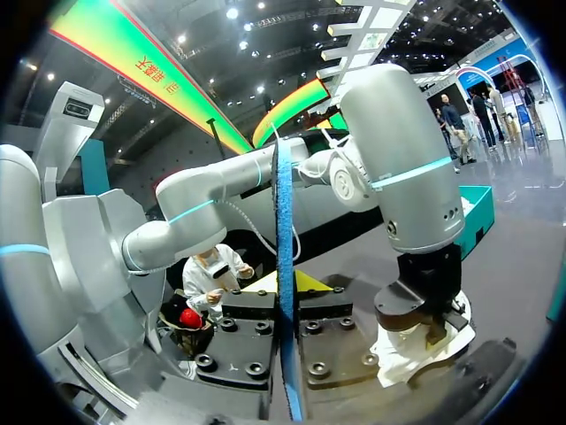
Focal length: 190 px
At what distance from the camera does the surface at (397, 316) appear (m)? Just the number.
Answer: 0.14
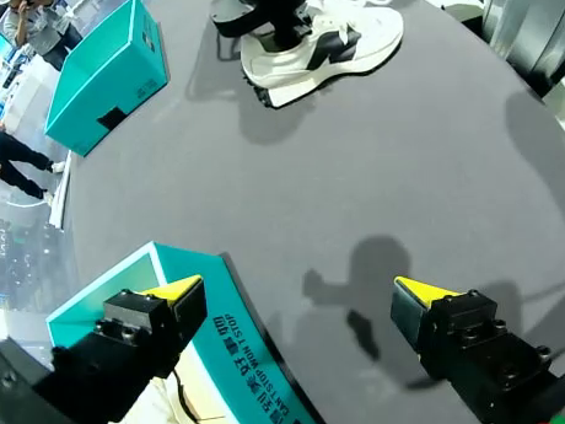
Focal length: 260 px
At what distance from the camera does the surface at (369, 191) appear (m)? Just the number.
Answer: 0.32
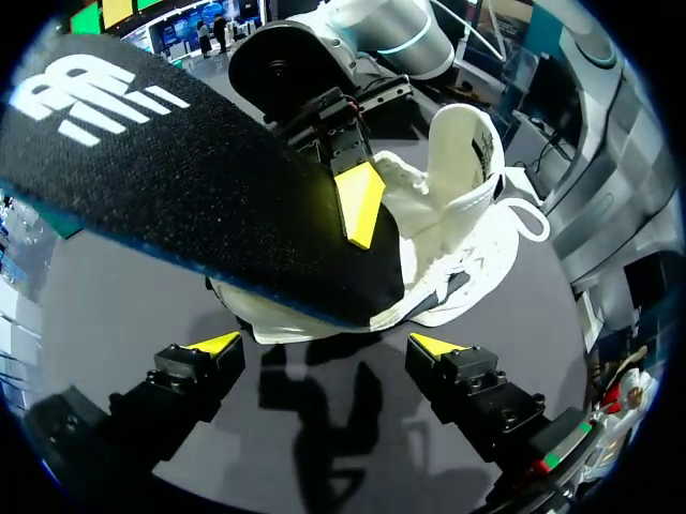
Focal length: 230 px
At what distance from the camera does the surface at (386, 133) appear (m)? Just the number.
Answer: 0.34
